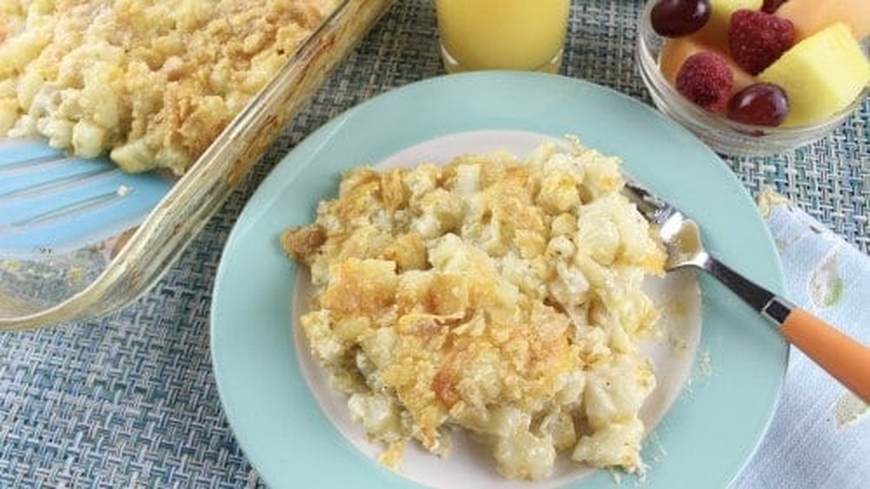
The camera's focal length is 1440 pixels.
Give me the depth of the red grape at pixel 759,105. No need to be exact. 23 in.
